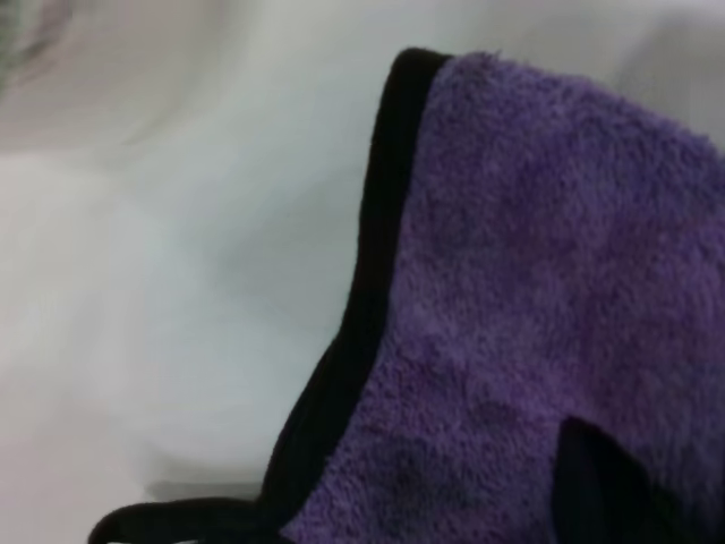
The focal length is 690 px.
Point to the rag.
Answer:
[532, 285]

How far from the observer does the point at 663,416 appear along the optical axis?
0.399 feet

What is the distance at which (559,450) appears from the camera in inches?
4.79

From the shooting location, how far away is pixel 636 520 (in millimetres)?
92

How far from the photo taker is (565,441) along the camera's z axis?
119mm
